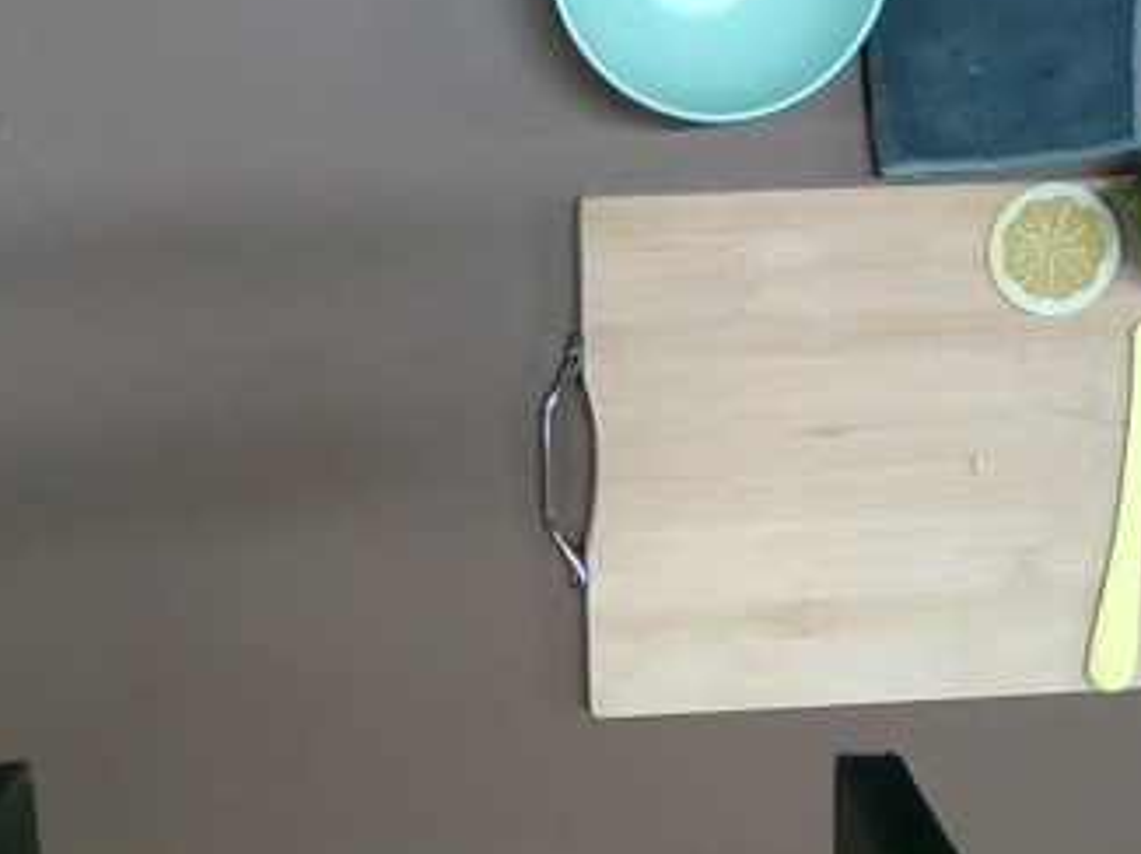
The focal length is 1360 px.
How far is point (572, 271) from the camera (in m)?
0.585
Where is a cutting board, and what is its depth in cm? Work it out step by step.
Pixel: (939, 449)
Endpoints: (923, 188), (942, 699)
Size in pixels = √((942 - 923)² + (699 - 188)²) = 511 px
Physical size ≈ 23.5 cm
Depth = focal length · physical size / size in pixels = 1360 · 23.5 / 511 = 62.5 cm
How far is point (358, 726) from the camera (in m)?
0.614
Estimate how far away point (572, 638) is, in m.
0.613
